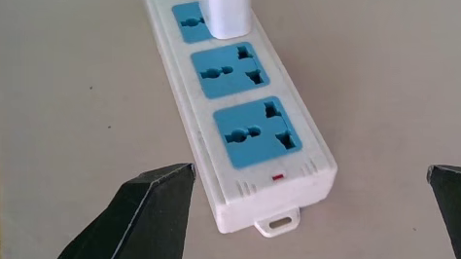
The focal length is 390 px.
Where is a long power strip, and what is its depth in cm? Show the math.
Pixel: (236, 101)
Endpoints: (179, 112), (287, 74)
Span in pixels = √((287 − 179)² + (112 − 74)²) = 114 px
Real span ≈ 5.7 cm
Depth = focal length × real span / span in pixels = 390 × 5.7 / 114 = 19.5 cm
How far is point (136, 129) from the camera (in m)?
0.221
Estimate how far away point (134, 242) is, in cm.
6.6
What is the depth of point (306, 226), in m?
0.202
